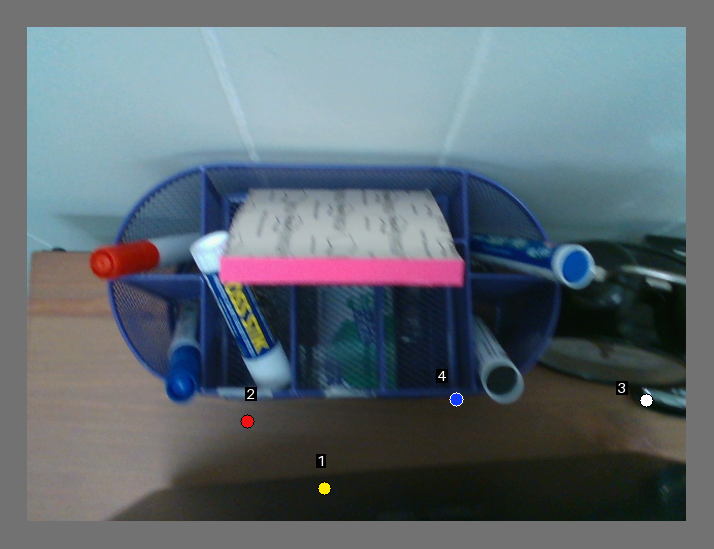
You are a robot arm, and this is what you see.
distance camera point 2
~40.4 cm
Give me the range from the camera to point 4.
~41.3 cm
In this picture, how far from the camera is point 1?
~37.9 cm
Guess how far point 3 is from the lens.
~41.8 cm
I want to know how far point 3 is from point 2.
~26.3 cm
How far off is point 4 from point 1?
~10.3 cm
